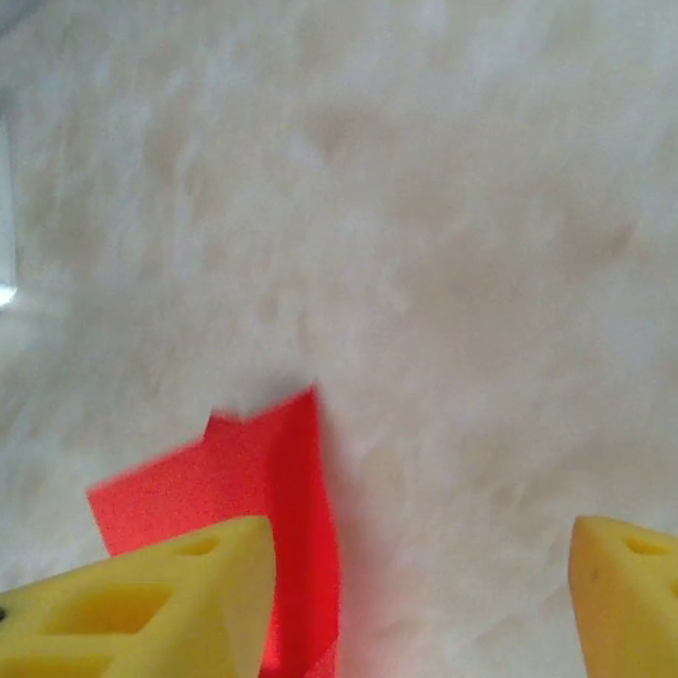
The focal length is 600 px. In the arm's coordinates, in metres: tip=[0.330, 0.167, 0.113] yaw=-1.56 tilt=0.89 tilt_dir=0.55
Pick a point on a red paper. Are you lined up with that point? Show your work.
Red paper: at (256, 466)
Spot straight below the gripper: (605, 519)
Error right in the image ≈ -0.118 m
Error up in the image ≈ 0.018 m
Image right, in the arm's axes = (cos(yaw), sin(yaw)) = (cos(-1.56), sin(-1.56)) = (0.011, -1.000)
Image up, in the arm's axes = (-sin(yaw), cos(yaw)) = (1.000, 0.011)
Move = error right × image right + error up × image up = -0.118 × (0.011, -1.000) + 0.018 × (1.000, 0.011) = (0.017, 0.118) m
New position = tip + move = (0.330, 0.167) + (0.017, 0.118) = (0.347, 0.285) m
Length of the move = √(0.017² + 0.118²) = 0.119 m
Lined up (within 0.02 m)? 0.119 ≥ 0.02, so no
